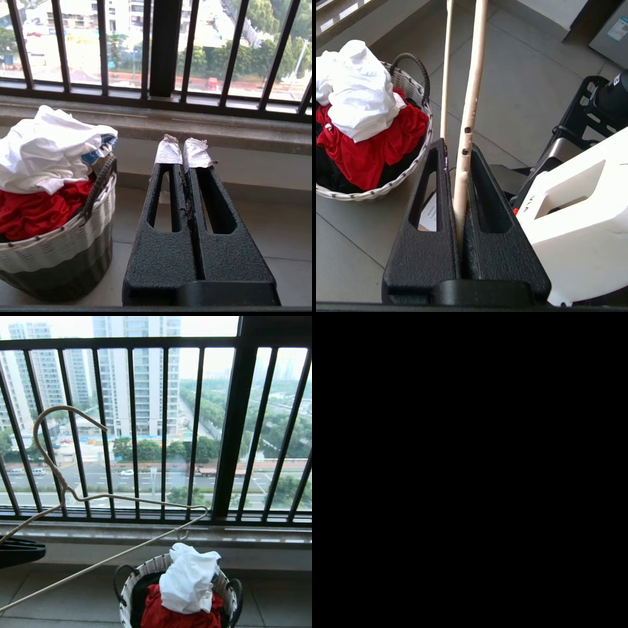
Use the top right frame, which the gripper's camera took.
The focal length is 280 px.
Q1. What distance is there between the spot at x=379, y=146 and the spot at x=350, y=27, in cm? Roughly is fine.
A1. 57 centimeters.

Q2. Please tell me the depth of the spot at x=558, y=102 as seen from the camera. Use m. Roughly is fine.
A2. 1.40 meters.

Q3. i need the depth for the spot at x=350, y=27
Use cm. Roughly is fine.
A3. 96 centimeters.

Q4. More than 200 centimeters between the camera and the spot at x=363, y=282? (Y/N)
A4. N.

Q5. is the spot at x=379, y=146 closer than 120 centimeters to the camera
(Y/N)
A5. Y.

